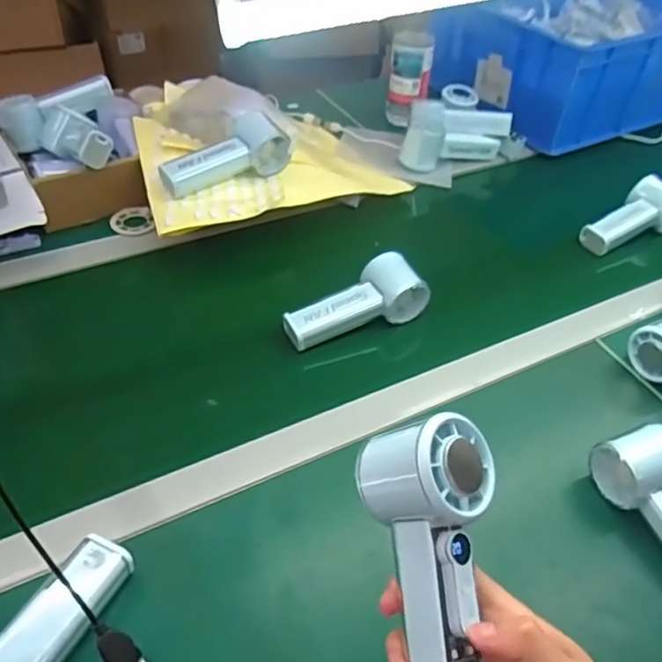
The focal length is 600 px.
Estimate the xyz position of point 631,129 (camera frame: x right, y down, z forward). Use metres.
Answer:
(0.500, -0.335, 1.003)

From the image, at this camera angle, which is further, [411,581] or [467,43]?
[467,43]

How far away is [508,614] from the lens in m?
0.30

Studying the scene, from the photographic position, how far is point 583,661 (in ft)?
0.94

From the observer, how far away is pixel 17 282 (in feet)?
2.24

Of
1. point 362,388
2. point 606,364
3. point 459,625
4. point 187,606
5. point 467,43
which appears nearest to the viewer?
point 459,625

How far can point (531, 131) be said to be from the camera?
949 millimetres

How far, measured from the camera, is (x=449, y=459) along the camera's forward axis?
0.31m

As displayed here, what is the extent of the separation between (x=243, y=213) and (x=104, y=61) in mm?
2088

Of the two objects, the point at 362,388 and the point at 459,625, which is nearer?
the point at 459,625

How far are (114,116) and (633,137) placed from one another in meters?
0.83

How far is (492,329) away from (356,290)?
0.26 meters

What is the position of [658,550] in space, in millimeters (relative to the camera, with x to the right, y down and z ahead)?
(255, 171, 469)

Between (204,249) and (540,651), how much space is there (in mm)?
653

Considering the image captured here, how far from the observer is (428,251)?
82.2 centimetres

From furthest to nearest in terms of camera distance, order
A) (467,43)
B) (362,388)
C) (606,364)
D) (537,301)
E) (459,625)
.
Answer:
1. (467,43)
2. (362,388)
3. (537,301)
4. (606,364)
5. (459,625)

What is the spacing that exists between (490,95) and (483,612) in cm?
90.5

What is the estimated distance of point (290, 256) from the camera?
845 mm

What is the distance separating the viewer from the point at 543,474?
51.9cm

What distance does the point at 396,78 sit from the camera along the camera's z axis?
3.163 ft

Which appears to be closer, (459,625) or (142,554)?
(459,625)

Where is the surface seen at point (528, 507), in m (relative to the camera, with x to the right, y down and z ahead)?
(0.164, 0.146, 0.499)

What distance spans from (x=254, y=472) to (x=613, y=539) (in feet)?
0.97
